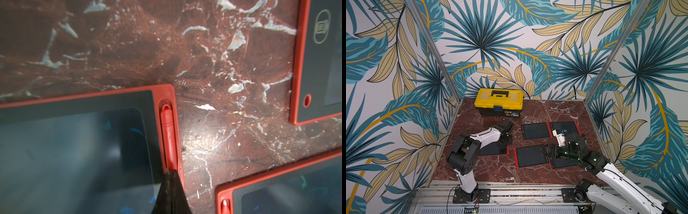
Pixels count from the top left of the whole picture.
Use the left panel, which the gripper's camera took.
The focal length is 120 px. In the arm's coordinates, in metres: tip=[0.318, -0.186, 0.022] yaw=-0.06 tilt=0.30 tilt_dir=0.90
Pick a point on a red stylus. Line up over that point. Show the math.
Red stylus: pixel (167, 137)
Spot straight below the gripper: (169, 169)
Offset right in the picture ≈ -0.003 m
Offset up in the picture ≈ 0.030 m
Picture right, in the arm's axes = (cos(yaw), sin(yaw)) = (cos(-0.06), sin(-0.06)) = (0.998, -0.060)
Picture up, in the arm's axes = (-sin(yaw), cos(yaw)) = (0.060, 0.998)
Move = offset right · picture right + offset up · picture up = -0.003 · (0.998, -0.060) + 0.030 · (0.060, 0.998) = (-0.001, 0.030) m
New position = tip + move = (0.318, -0.186) + (-0.001, 0.030) = (0.317, -0.156) m
Length of the move = √((-0.001)² + 0.030²) = 0.030 m
Lined up already (within 0.02 m)? 0.030 ≥ 0.02, so no
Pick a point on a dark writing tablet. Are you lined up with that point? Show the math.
Dark writing tablet: pixel (73, 148)
Spot straight below the gripper: (169, 169)
Offset right in the picture ≈ -0.068 m
Offset up in the picture ≈ 0.026 m
Picture right, in the arm's axes = (cos(yaw), sin(yaw)) = (cos(-0.06), sin(-0.06)) = (0.998, -0.060)
Picture up, in the arm's axes = (-sin(yaw), cos(yaw)) = (0.060, 0.998)
Move = offset right · picture right + offset up · picture up = -0.068 · (0.998, -0.060) + 0.026 · (0.060, 0.998) = (-0.066, 0.030) m
New position = tip + move = (0.318, -0.186) + (-0.066, 0.030) = (0.252, -0.156) m
Length of the move = √((-0.066)² + 0.030²) = 0.072 m
Lined up (within 0.02 m)? 0.072 ≥ 0.02, so no
